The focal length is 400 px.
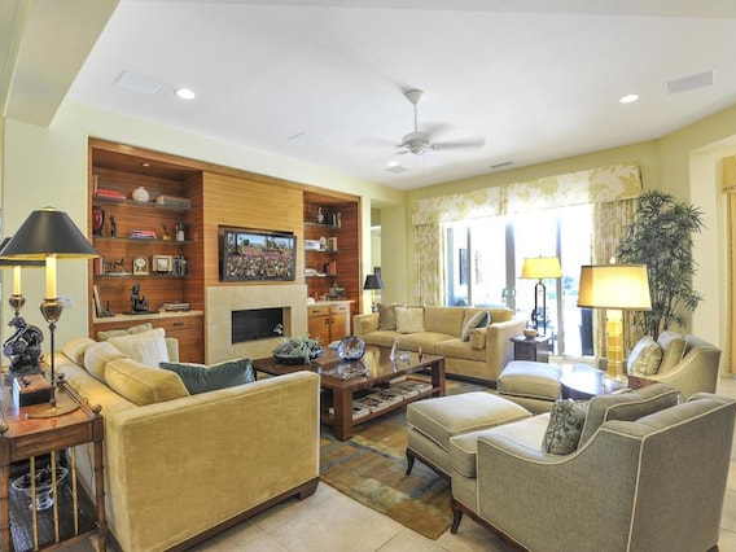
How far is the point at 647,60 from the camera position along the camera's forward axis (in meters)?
3.21

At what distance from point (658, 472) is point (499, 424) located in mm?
1095

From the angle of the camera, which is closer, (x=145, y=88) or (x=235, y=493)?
(x=235, y=493)

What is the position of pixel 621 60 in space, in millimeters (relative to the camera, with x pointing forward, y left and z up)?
(3200, -2050, 1746)

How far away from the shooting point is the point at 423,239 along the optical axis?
303 inches

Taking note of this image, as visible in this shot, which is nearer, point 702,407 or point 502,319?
point 702,407

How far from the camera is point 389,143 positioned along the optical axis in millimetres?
5085

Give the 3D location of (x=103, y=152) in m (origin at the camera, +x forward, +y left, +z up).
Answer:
(4.39, 2.92, 1.36)

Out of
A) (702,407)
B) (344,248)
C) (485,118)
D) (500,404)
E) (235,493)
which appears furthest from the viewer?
(344,248)

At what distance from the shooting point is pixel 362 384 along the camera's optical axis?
3264 millimetres

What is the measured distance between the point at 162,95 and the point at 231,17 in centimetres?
155

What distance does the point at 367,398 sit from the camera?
3730 mm

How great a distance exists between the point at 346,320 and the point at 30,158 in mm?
4768

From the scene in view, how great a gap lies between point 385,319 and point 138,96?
14.3 ft

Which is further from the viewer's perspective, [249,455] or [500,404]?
[500,404]

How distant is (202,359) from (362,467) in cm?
320

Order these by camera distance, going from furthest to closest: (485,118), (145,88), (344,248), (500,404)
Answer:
(344,248)
(485,118)
(145,88)
(500,404)

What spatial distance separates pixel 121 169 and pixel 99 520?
4.44 metres

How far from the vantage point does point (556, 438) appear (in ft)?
5.37

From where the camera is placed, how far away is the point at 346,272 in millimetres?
7413

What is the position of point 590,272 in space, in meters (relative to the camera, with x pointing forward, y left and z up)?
(2.69, -1.51, 0.02)

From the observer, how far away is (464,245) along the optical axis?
741 centimetres

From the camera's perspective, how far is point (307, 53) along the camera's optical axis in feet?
10.2
